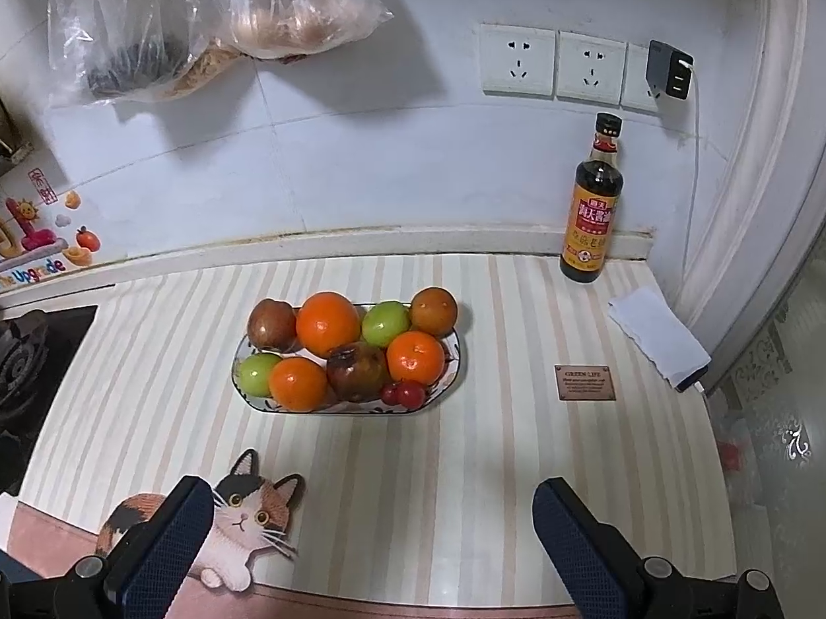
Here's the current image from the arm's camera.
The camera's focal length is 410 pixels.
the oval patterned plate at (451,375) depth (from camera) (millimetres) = 437
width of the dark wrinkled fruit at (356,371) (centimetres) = 6.2
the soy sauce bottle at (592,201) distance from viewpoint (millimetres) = 415
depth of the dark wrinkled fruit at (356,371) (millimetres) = 410
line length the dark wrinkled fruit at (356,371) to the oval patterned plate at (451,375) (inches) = 4.2
